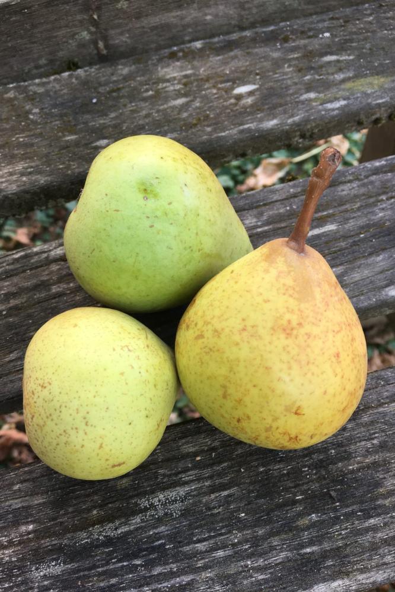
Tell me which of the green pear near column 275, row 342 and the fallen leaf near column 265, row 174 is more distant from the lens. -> The fallen leaf
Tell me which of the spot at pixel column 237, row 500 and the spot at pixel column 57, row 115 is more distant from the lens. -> The spot at pixel column 57, row 115
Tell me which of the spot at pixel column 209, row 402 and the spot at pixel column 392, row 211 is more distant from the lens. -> The spot at pixel column 392, row 211
